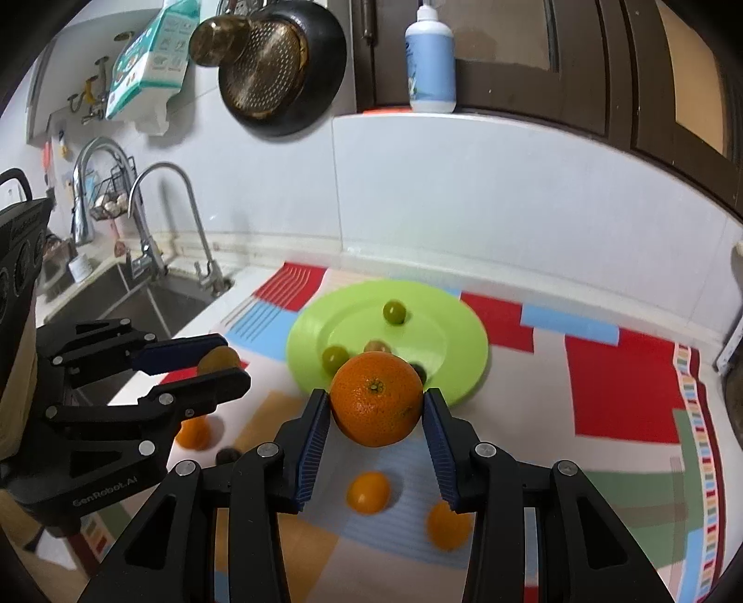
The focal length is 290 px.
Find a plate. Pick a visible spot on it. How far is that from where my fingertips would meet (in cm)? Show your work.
Where the fingertips would meet: pixel (378, 398), depth ≈ 12.9 cm
Plate: pixel (459, 338), depth ≈ 30.7 cm
Ahead = object depth − fingertip depth = 30.7 − 12.9 = 17.8 cm
Right of the fingertips ≈ 9.1 cm
Down from the fingertips ≈ -1.6 cm
Straight-line distance = √(ahead² + right² + down²) = √(17.8² + 9.1² + (-1.6)²) = 20.1 cm
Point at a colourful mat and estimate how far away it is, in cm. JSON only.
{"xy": [617, 389], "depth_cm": 23.8}
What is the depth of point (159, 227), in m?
0.60
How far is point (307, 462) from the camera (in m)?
0.07
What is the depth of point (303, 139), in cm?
33.7
